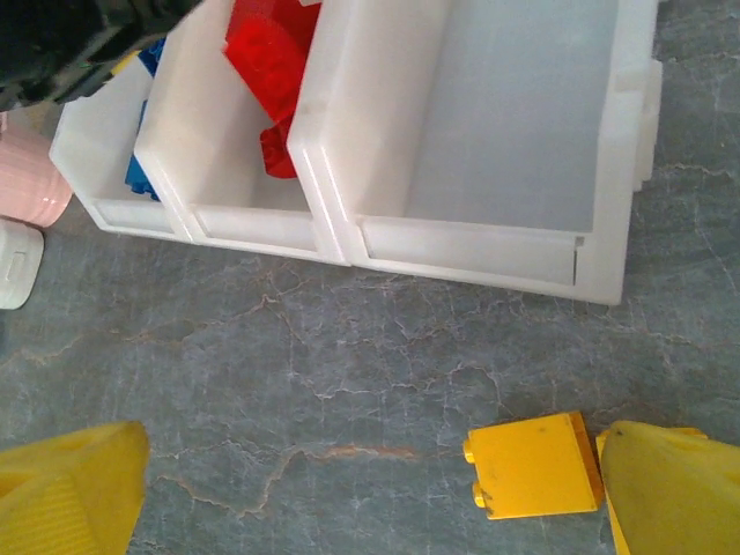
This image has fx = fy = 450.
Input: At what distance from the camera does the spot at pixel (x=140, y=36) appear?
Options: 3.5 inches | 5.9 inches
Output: 5.9 inches
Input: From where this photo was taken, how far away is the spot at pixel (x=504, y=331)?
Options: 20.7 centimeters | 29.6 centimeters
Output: 20.7 centimeters
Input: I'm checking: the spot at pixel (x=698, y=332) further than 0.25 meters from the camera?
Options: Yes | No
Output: No
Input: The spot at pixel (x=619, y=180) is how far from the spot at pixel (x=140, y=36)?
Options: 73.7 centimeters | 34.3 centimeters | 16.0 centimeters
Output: 16.0 centimeters
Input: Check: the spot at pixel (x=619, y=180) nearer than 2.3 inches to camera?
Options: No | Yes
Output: No
